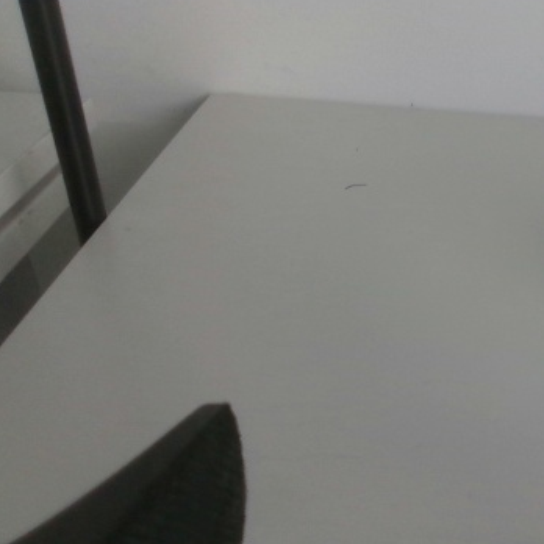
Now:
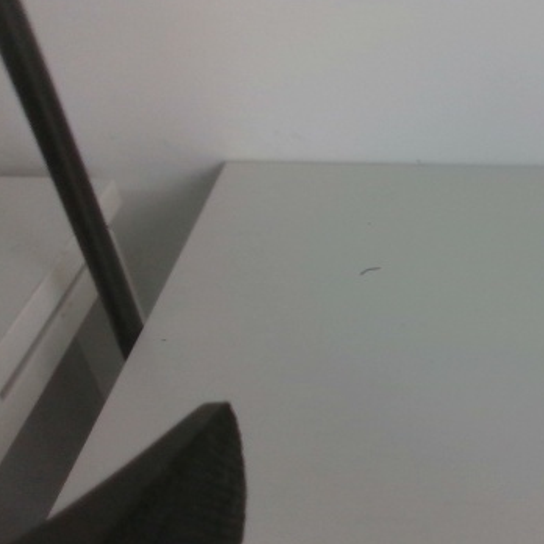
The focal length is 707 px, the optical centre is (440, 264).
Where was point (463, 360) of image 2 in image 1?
[451, 264]
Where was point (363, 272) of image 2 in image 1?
[348, 188]
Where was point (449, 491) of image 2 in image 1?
[432, 372]
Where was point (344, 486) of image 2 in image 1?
[317, 363]
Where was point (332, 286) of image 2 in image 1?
[314, 197]
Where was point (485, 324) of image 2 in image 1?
[475, 237]
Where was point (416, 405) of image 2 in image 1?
[399, 298]
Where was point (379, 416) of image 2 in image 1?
[358, 305]
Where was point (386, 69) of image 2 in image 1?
[383, 3]
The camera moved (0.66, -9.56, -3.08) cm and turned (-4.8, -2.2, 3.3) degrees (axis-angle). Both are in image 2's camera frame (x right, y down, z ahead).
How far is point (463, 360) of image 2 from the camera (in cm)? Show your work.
Match in image 1: (451, 264)
Lens distortion: small
Corrected for the turn = (451, 264) rotated by (4.8, 2.2, -3.3) degrees = (477, 203)
Disparity in y = 203 - 360 = -157 px
Pixels from centre = 203 - 264 = -61 px
Depth = (focal length * move down - pixels from centre * move ahead) / disparity = (707 * (-9.56) - (-61) * (-3.08)) / (-157) = (-6758.92 - 187.88) / (-157) = -6946.8 / (-157) = 44.2 cm
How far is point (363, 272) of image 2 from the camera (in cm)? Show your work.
Match in image 1: (348, 188)
Lens distortion: small
Corrected for the turn = (348, 188) rotated by (4.8, 2.2, -3.3) degrees = (369, 133)
Disparity in y = 133 - 272 = -139 px
Pixels from centre = 133 - 264 = -131 px
Depth = (focal length * move down - pixels from centre * move ahead) / disparity = (707 * (-9.56) - (-131) * (-3.08)) / (-139) = (-6758.92 - 403.48) / (-139) = -7162.4 / (-139) = 51.5 cm
